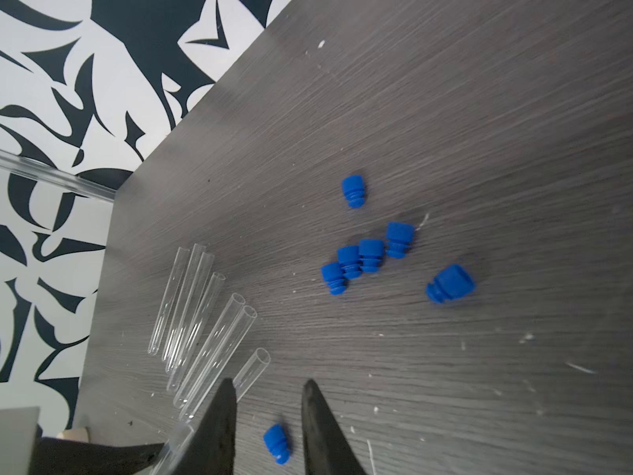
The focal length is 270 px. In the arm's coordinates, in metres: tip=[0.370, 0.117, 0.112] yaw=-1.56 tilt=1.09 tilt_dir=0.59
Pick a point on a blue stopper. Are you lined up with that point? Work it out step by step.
Blue stopper: at (276, 450)
Where the gripper would land, going straight down: (400, 376)
Error right in the picture ≈ -0.093 m
Error up in the picture ≈ -0.051 m
Picture right, in the arm's axes = (cos(yaw), sin(yaw)) = (cos(-1.56), sin(-1.56)) = (0.011, -1.000)
Picture up, in the arm's axes = (-sin(yaw), cos(yaw)) = (1.000, 0.011)
Move = error right × picture right + error up × picture up = -0.093 × (0.011, -1.000) + (-0.051) × (1.000, 0.011) = (-0.052, 0.092) m
Target = tip + move = (0.370, 0.117) + (-0.052, 0.092) = (0.318, 0.209) m
Length of the move = √((-0.052)² + 0.092²) = 0.106 m
Lined up (within 0.02 m)? 0.106 ≥ 0.02, so no
